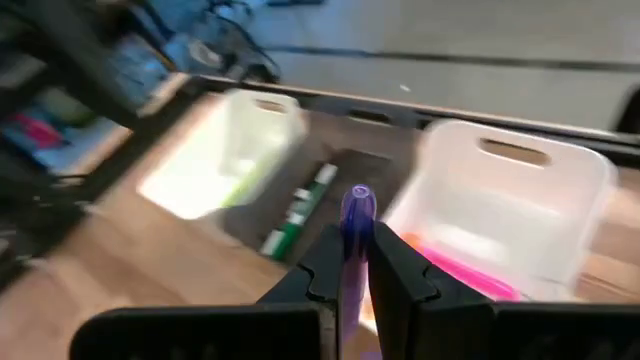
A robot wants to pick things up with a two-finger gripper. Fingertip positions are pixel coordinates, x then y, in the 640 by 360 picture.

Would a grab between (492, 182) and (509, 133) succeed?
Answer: Yes

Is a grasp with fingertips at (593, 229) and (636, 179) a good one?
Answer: No

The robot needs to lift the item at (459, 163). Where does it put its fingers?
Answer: [[557, 242], [595, 259]]

